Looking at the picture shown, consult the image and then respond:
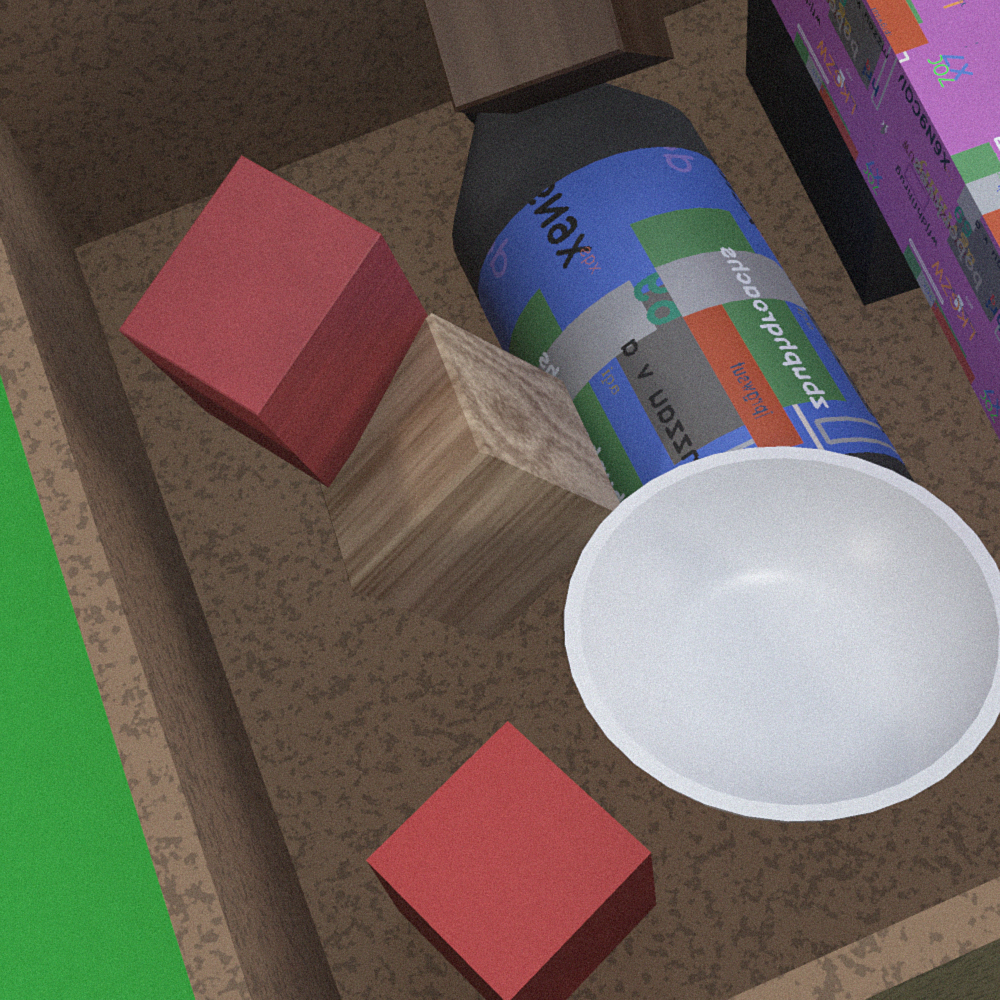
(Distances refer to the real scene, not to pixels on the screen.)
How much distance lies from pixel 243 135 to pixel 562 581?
16.0cm

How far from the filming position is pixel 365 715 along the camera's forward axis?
15.91 inches

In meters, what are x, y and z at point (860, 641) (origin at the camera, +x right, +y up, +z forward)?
(0.070, -0.028, 0.326)

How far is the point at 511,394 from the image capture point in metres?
0.353

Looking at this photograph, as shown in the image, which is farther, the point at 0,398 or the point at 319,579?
the point at 0,398

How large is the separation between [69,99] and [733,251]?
18.0 centimetres

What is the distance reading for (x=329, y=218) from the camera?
314mm

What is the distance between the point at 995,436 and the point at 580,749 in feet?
0.432

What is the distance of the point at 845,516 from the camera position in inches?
13.06

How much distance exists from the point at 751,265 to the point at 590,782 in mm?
124

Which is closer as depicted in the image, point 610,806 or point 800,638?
point 800,638

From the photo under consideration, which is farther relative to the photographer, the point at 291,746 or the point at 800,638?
the point at 291,746

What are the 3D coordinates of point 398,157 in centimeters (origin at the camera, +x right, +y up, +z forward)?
(-2.9, 9.9, 48.3)

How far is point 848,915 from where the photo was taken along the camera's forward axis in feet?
1.213

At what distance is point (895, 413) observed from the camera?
427 millimetres

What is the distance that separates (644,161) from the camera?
0.389m

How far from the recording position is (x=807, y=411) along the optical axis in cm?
35.5
